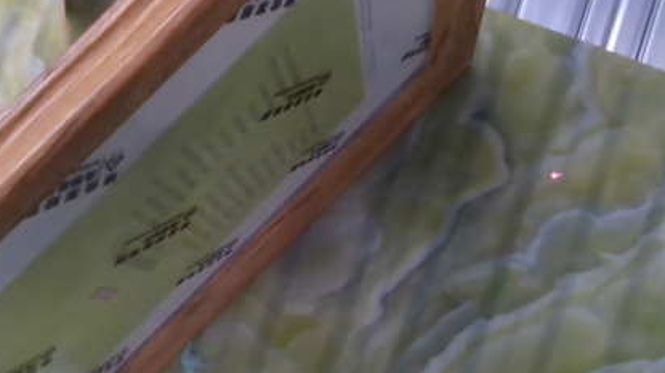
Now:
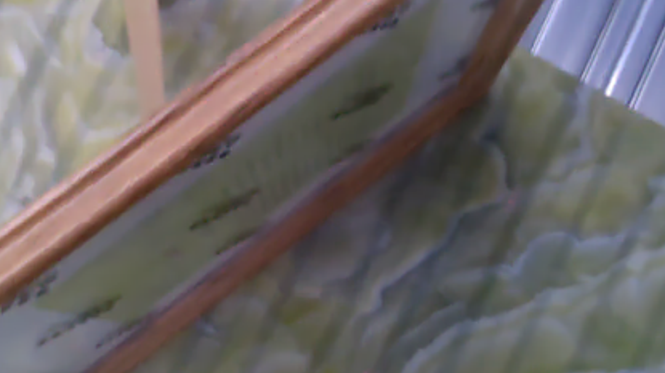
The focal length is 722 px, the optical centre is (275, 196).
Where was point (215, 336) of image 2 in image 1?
[204, 370]
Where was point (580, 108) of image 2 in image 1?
[580, 69]
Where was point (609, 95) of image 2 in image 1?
[612, 50]
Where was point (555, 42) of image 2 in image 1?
[541, 0]
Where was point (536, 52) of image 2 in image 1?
[520, 14]
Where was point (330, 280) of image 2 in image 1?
[323, 294]
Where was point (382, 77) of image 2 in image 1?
[311, 66]
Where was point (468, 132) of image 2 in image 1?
[455, 112]
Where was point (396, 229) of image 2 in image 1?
[388, 229]
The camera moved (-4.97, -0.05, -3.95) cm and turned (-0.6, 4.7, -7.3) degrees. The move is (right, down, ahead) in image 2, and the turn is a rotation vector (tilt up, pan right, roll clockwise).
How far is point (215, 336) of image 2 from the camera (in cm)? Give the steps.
Match in image 1: (204, 370)
Lens distortion: small
With the camera's turn undone = (204, 370) rotated by (0.6, -4.7, 7.3) degrees = (123, 350)
Disparity in x = 123 - 215 = -92 px
Pixels from centre = 123 - 275 = -152 px
Depth = (focal length × move right - pixels from centre × move ahead) / disparity = (722 × (-4.97) - (-152) × (-3.95)) / (-92) = (-3588.34 - 600.4) / (-92) = -4188.74 / (-92) = 45.5 cm
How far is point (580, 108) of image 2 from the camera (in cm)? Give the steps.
Match in image 1: (580, 69)
Lens distortion: small
With the camera's turn undone = (580, 69) rotated by (0.6, -4.7, 7.3) degrees = (526, 100)
Disparity in x = 526 - 580 = -54 px
Pixels from centre = 526 - 275 = 251 px
Depth = (focal length × move right - pixels from centre × move ahead) / disparity = (722 × (-4.97) - 251 × (-3.95)) / (-54) = (-3588.34 - (-991.45)) / (-54) = -2596.89 / (-54) = 48.1 cm
